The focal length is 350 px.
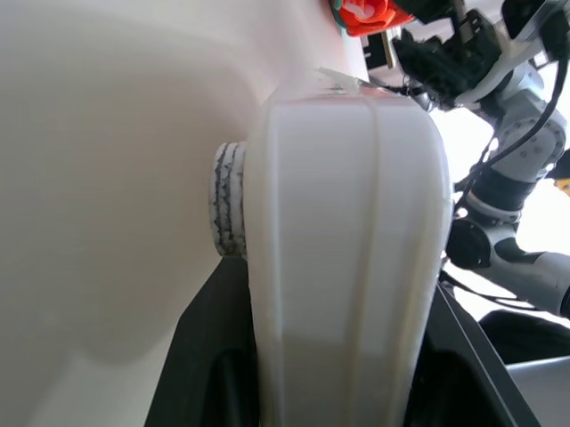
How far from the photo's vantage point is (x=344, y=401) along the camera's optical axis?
0.190 feet

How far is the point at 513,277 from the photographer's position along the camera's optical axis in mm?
360

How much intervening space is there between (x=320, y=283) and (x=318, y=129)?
0.024 meters

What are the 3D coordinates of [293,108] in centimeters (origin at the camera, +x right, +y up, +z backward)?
(0.1, 1.7, -5.6)

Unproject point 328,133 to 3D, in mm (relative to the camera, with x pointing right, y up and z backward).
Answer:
(7, 13, -55)

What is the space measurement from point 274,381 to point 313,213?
2.8 centimetres

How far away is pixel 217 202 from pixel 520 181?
360 millimetres

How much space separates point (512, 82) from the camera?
287mm

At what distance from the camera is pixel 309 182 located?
0.175 feet

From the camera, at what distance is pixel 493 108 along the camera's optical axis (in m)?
0.310

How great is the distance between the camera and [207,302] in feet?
0.222

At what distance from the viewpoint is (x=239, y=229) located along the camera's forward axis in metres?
0.062

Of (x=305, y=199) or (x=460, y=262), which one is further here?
(x=460, y=262)

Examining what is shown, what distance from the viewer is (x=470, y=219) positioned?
37.7cm

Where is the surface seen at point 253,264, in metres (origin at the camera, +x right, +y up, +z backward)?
(-0.005, -0.008, -0.057)

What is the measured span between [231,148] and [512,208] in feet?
1.231

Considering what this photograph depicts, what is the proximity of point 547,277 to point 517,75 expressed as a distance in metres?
0.196

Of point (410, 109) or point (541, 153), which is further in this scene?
point (541, 153)

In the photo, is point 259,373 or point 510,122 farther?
point 510,122

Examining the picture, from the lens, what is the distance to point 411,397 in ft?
0.201

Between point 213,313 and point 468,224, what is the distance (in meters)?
0.375
